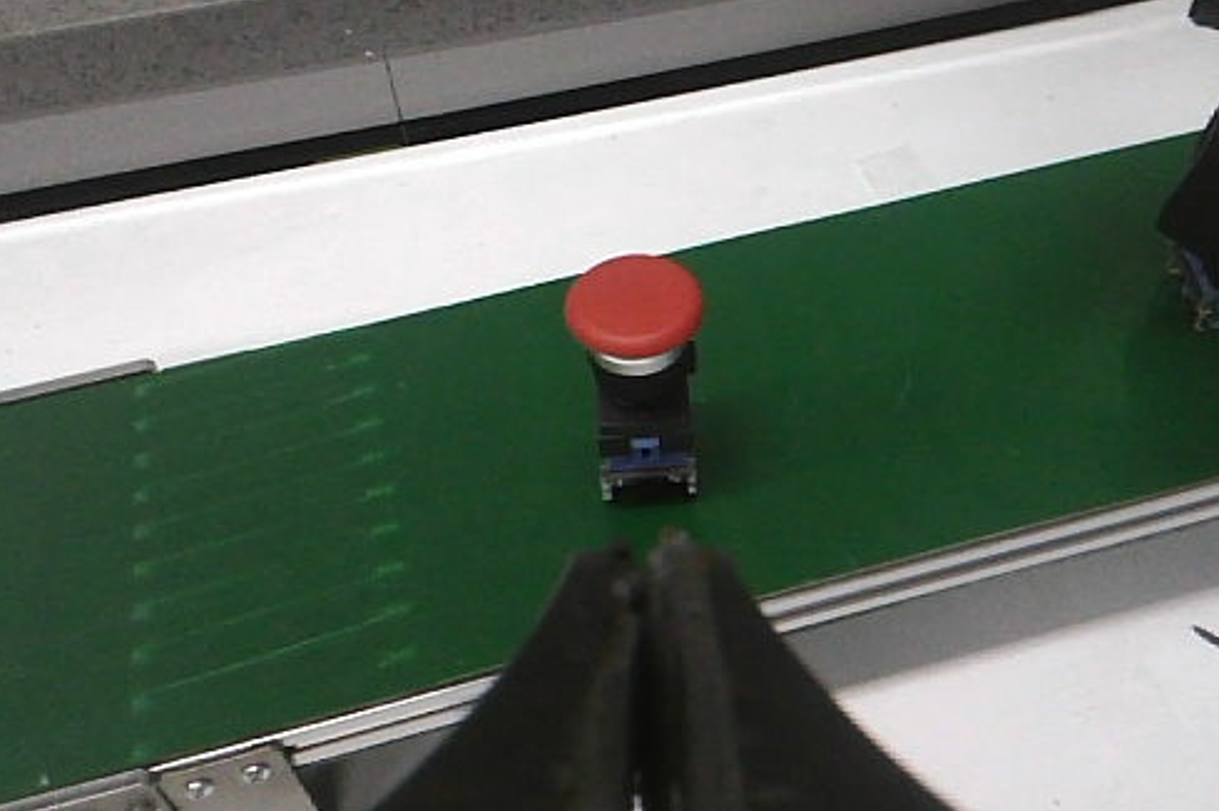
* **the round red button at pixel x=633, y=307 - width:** 3.7 cm
